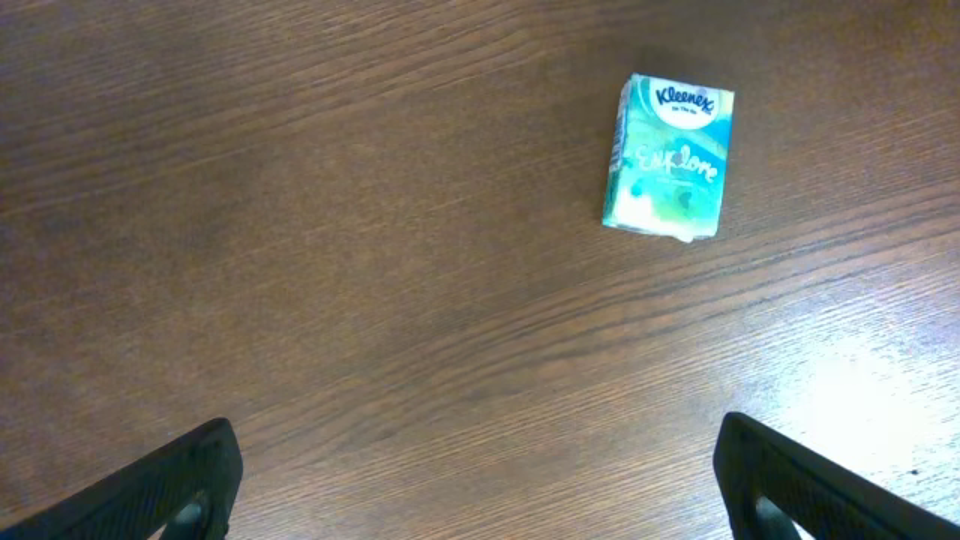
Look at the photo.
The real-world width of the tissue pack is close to 5.5 cm.
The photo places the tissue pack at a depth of 24.0 cm.
